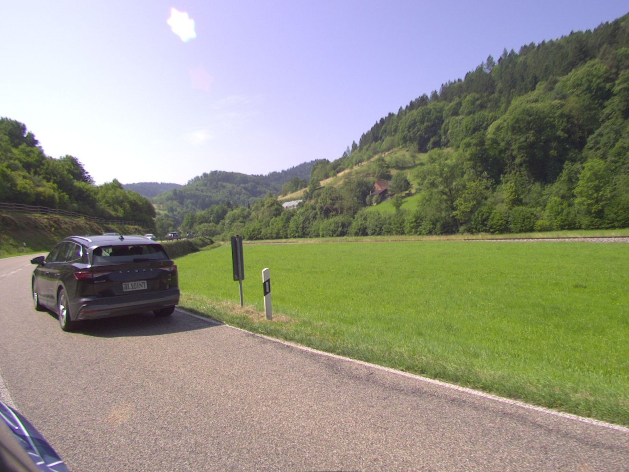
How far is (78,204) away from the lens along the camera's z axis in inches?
2867

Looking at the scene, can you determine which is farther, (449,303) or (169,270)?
(449,303)

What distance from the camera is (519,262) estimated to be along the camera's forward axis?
2975cm

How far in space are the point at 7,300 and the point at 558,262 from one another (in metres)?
31.2

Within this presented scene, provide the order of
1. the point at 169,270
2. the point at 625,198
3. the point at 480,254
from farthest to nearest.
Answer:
the point at 625,198, the point at 480,254, the point at 169,270

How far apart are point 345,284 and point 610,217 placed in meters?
72.1

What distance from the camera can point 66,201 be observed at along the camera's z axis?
225 feet

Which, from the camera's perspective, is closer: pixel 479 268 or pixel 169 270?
pixel 169 270

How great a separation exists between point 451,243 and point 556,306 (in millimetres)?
42167

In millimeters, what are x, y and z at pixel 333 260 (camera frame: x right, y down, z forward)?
(2127, 2624, 42793)

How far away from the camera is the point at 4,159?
194 ft

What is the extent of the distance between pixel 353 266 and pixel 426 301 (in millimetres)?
18344

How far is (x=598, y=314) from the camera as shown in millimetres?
12676

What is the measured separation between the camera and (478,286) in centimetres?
2043

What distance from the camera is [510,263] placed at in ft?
97.1

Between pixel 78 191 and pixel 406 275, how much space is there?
72584mm

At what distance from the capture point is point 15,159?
6229 centimetres

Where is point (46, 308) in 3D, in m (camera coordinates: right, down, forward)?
(-5.12, 1.35, 7.80)

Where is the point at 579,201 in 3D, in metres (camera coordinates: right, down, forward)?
(52.92, -6.55, 75.61)

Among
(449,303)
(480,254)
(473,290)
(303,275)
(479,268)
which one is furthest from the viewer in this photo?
(480,254)

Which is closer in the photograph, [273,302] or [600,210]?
[273,302]

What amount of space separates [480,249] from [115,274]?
136ft

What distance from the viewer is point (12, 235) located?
126 ft
